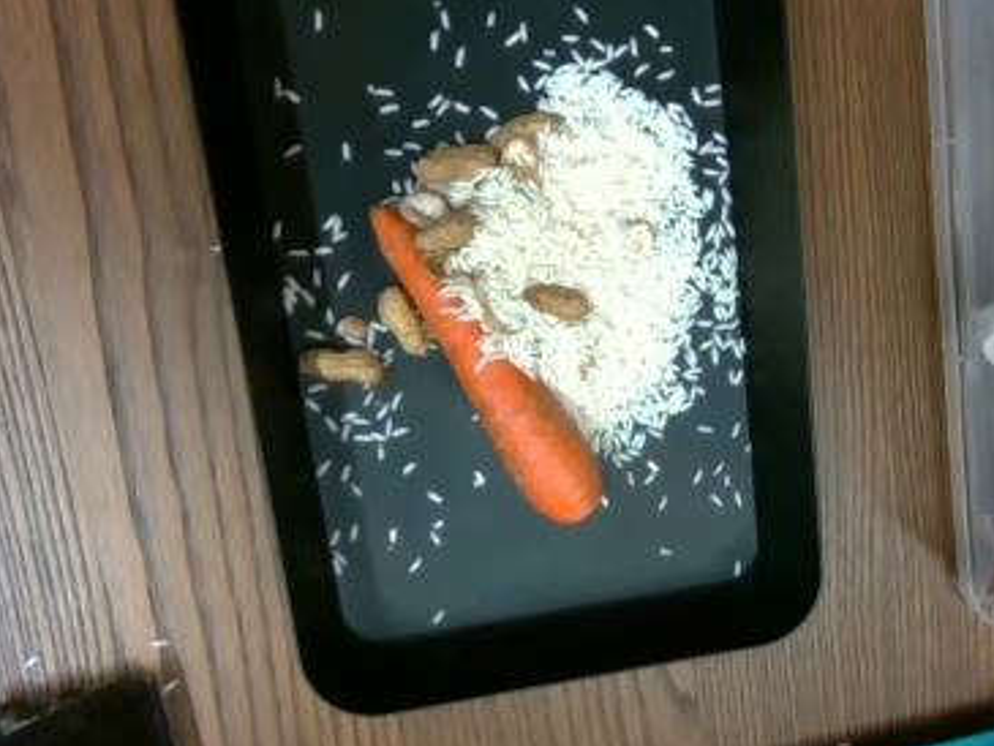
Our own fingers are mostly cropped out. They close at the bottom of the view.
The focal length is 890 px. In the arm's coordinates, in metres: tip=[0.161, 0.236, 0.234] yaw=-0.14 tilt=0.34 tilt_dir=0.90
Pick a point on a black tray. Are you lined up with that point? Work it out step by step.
Black tray: pixel (491, 600)
Where the gripper would land: (465, 409)
Error right in the picture ≈ 0.010 m
Error up in the picture ≈ -0.076 m
Picture right, in the arm's axes = (cos(yaw), sin(yaw)) = (cos(-0.14), sin(-0.14)) = (0.990, -0.140)
Picture up, in the arm's axes = (-sin(yaw), cos(yaw)) = (0.140, 0.990)
Move = error right · picture right + error up · picture up = 0.010 · (0.990, -0.140) + (-0.076) · (0.140, 0.990) = (-0.001, -0.077) m
New position = tip + move = (0.161, 0.236) + (-0.001, -0.077) = (0.160, 0.159) m
Distance to move = √((-0.001)² + (-0.077)²) = 0.077 m
Lined up (within 0.02 m)? 0.077 ≥ 0.02, so no
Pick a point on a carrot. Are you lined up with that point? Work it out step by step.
Carrot: pixel (529, 423)
Where the gripper would land: (465, 409)
Error right in the picture ≈ 0.021 m
Error up in the picture ≈ -0.002 m
Picture right, in the arm's axes = (cos(yaw), sin(yaw)) = (cos(-0.14), sin(-0.14)) = (0.990, -0.140)
Picture up, in the arm's axes = (-sin(yaw), cos(yaw)) = (0.140, 0.990)
Move = error right · picture right + error up · picture up = 0.021 · (0.990, -0.140) + (-0.002) · (0.140, 0.990) = (0.021, -0.005) m
New position = tip + move = (0.161, 0.236) + (0.021, -0.005) = (0.182, 0.231) m
Distance to move = √(0.021² + (-0.005)²) = 0.022 m
Lined up (within 0.02 m)? 0.022 ≥ 0.02, so no
